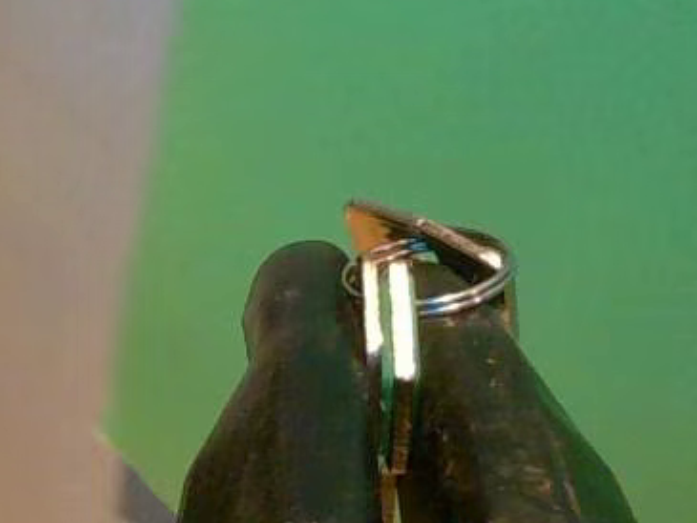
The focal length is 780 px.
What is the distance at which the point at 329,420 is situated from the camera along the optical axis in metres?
0.066

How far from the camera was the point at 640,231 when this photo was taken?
181 mm

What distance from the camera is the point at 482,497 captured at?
62mm

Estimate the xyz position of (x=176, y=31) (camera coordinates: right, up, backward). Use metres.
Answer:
(-0.058, 0.078, -0.257)

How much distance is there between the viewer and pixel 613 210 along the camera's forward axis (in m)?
0.183

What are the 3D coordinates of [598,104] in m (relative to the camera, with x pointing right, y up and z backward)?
(0.057, 0.036, -0.179)

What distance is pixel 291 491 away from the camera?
60 millimetres

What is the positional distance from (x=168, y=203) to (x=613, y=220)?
0.522 feet

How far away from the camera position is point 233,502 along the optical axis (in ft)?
0.200

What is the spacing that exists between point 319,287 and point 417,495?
0.027 m

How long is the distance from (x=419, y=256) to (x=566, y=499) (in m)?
0.038

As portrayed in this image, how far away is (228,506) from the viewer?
61mm

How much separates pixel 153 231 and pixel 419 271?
215 mm

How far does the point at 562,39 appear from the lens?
180mm

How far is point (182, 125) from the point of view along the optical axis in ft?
0.872

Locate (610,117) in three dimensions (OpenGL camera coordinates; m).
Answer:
(0.059, 0.033, -0.178)
